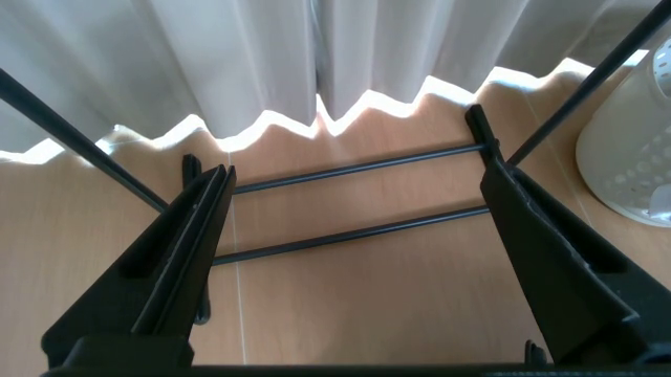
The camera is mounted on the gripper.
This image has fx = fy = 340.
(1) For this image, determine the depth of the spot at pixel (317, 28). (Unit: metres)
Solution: around 0.654 m
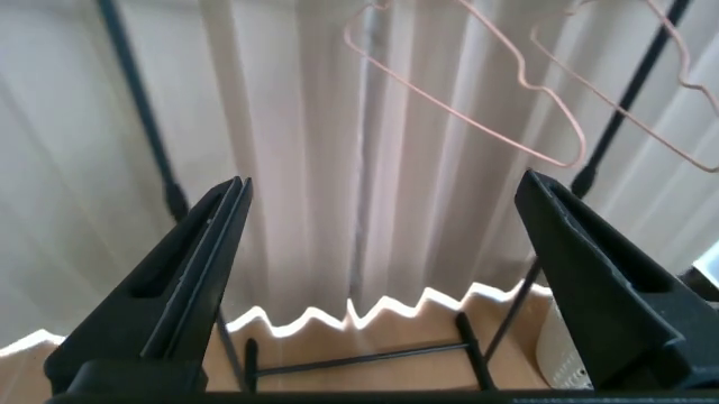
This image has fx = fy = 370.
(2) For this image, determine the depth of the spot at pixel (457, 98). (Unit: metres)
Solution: around 0.813 m
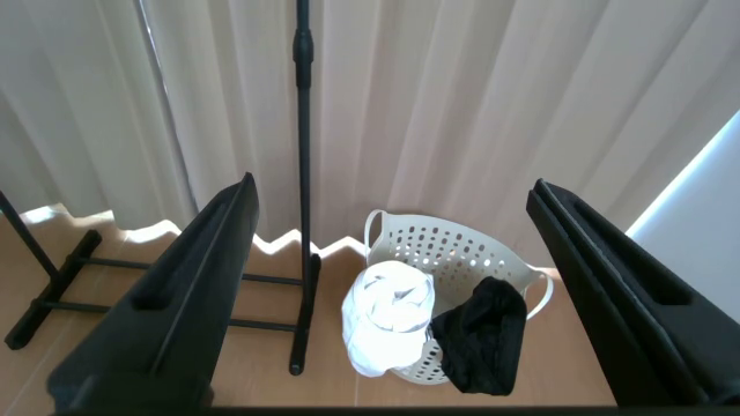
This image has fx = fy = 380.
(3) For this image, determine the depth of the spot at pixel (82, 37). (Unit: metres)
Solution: around 0.876 m
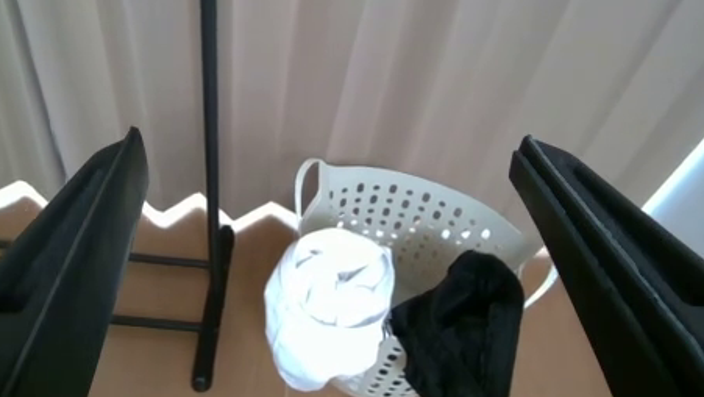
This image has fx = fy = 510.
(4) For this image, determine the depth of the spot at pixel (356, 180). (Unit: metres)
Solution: around 1.057 m
